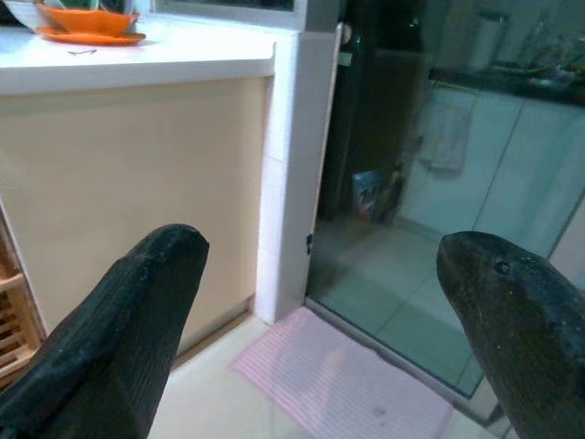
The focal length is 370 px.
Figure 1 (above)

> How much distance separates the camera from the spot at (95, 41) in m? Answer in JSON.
{"result_m": 0.773}
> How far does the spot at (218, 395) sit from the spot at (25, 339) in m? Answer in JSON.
{"result_m": 0.441}
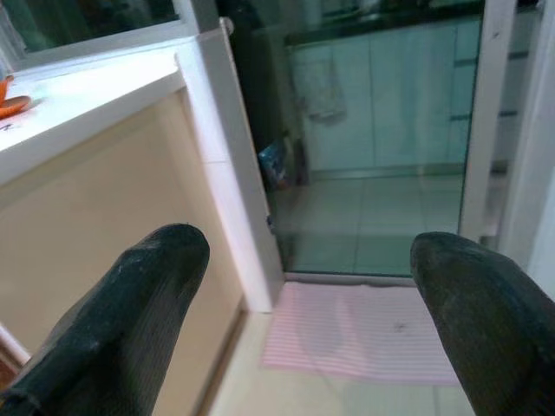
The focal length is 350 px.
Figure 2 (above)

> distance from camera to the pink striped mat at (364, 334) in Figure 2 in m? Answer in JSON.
{"result_m": 0.973}
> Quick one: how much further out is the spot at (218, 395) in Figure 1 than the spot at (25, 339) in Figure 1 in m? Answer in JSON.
{"result_m": 0.195}
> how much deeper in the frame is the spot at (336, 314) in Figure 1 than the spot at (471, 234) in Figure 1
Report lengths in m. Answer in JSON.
{"result_m": 1.031}
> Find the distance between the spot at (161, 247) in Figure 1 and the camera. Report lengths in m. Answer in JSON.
{"result_m": 0.080}
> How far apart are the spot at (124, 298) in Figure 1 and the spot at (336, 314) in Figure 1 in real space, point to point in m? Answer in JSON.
{"result_m": 1.119}
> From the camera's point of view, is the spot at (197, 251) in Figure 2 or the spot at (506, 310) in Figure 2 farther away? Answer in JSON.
{"result": "spot at (197, 251) in Figure 2"}
